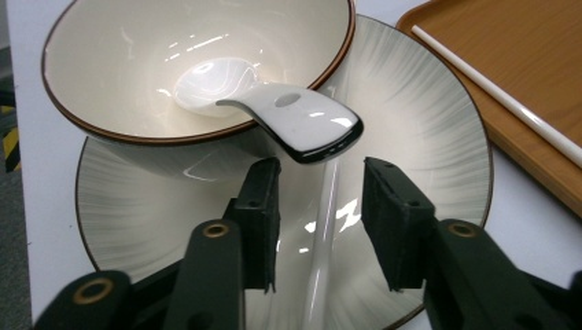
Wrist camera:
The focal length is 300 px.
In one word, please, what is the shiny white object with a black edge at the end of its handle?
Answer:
Spoon
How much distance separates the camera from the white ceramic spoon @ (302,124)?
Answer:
6.4 cm
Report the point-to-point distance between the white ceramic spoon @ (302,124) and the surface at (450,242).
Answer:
4.0 cm
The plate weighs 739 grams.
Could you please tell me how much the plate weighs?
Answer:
The plate weighs 739 grams.
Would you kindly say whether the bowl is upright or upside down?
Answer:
Upright
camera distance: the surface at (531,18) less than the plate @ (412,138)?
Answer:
Nope
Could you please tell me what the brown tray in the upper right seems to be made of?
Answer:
It looks like wood
